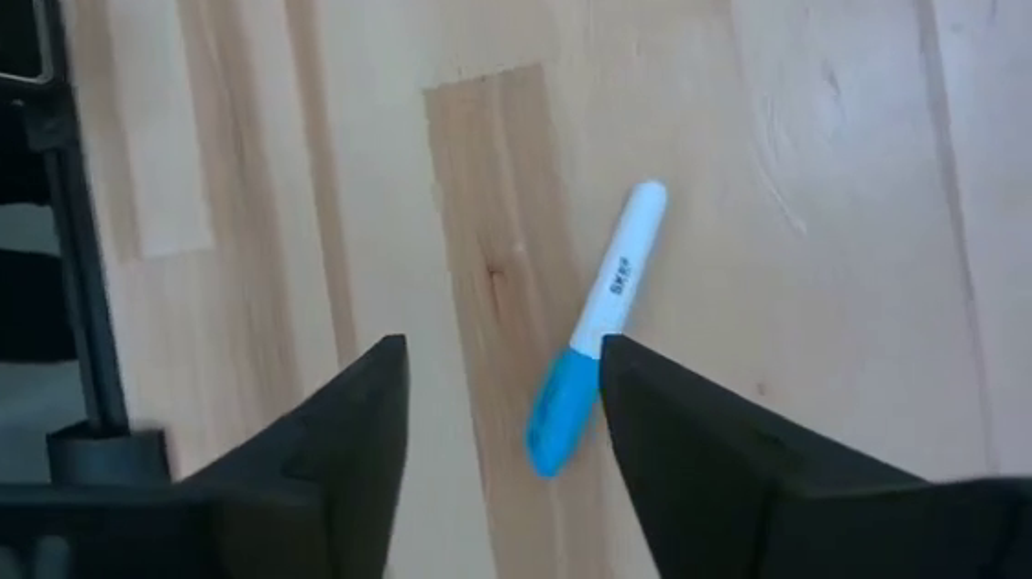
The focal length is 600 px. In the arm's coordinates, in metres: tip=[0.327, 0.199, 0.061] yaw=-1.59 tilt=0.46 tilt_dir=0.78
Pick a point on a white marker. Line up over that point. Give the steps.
White marker: pixel (569, 393)
Spot straight below the gripper: (560, 306)
Gap right in the image ≈ 0.003 m
Gap up in the image ≈ -0.024 m
Image right, in the arm's axes = (cos(yaw), sin(yaw)) = (cos(-1.59), sin(-1.59)) = (-0.019, -1.000)
Image up, in the arm's axes = (-sin(yaw), cos(yaw)) = (1.000, -0.019)
Move = gap right × image right + gap up × image up = 0.003 × (-0.019, -1.000) + (-0.024) × (1.000, -0.019) = (-0.024, -0.003) m
New position = tip + move = (0.327, 0.199) + (-0.024, -0.003) = (0.303, 0.196) m
Length of the move = √((-0.024)² + (-0.003)²) = 0.024 m
Lined up before the move (within 0.02 m)? 0.024 ≥ 0.02, so no
